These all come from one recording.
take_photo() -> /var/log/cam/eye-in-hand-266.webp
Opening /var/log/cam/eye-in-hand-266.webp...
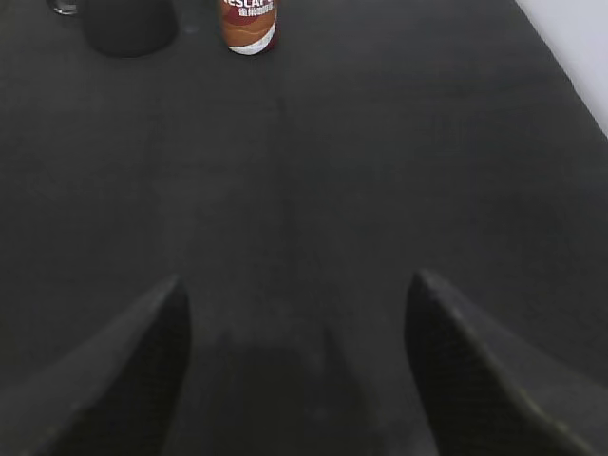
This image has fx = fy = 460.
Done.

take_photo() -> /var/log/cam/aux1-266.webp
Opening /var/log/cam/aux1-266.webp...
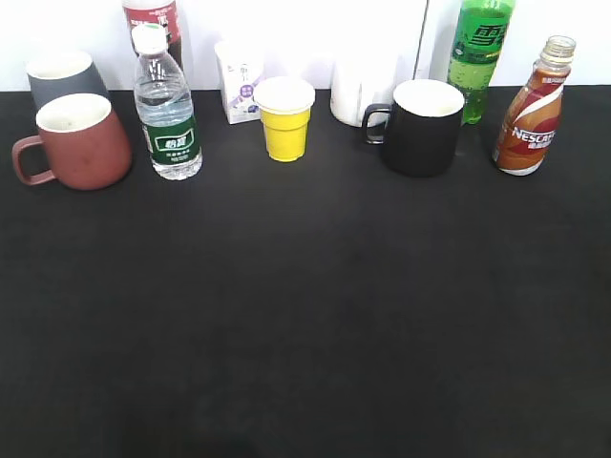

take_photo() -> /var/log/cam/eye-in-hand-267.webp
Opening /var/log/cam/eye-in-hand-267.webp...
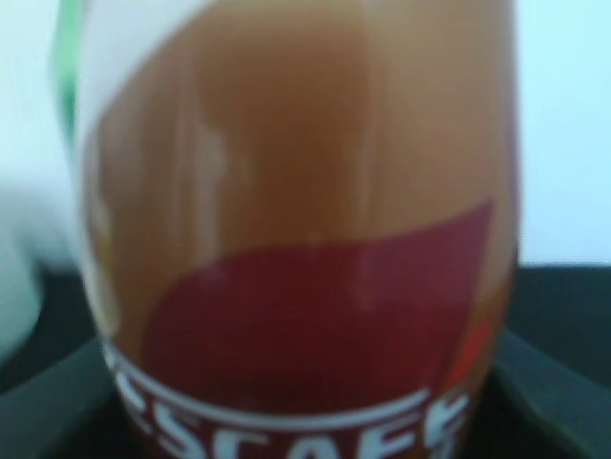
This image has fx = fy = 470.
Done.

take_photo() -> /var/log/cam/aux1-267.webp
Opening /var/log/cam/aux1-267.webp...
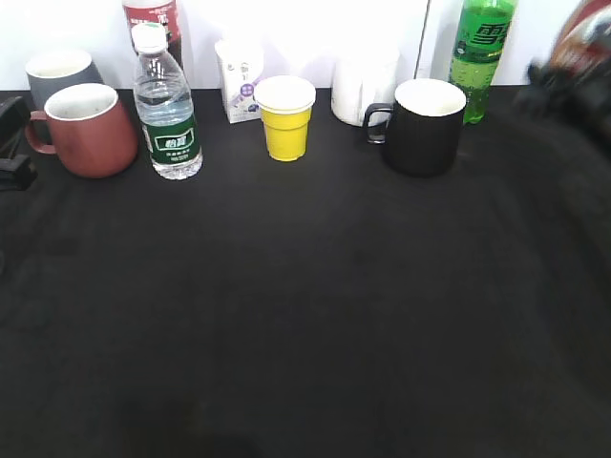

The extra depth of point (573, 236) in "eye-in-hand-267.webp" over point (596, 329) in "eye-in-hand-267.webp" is 10 cm.
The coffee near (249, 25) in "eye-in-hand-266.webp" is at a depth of 35 cm.
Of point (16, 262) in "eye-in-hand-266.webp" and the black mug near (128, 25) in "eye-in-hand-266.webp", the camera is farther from the black mug near (128, 25) in "eye-in-hand-266.webp".
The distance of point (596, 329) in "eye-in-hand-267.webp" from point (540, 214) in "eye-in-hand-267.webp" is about 12 cm.
